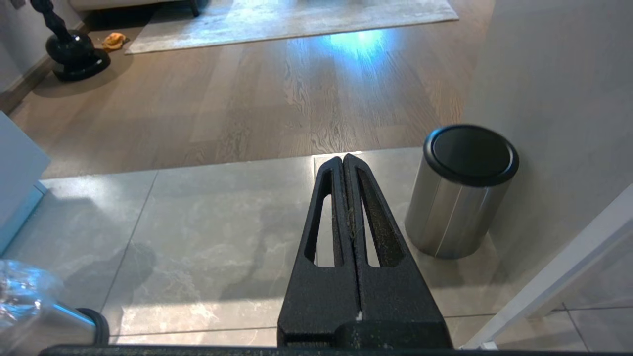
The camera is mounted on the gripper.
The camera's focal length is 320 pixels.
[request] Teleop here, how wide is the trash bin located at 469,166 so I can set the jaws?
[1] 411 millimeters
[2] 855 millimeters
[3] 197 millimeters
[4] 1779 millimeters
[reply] 3
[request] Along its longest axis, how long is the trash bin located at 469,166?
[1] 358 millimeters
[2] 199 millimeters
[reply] 1
